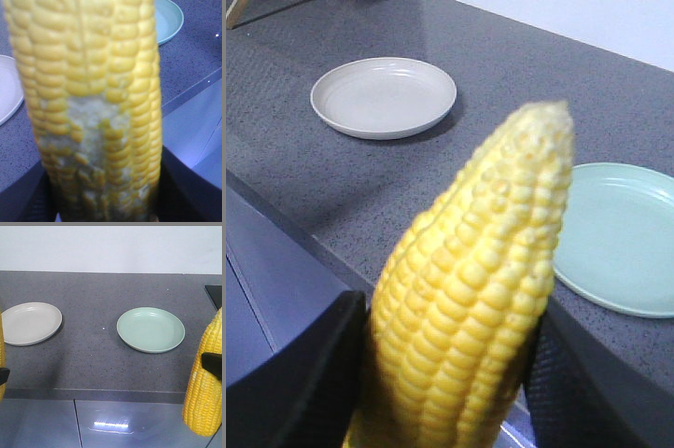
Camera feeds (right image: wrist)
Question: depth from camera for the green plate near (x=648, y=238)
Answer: 484 millimetres.

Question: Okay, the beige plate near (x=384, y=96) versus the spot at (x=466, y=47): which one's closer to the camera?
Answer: The beige plate near (x=384, y=96).

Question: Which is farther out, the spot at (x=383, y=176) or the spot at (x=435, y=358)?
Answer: The spot at (x=383, y=176).

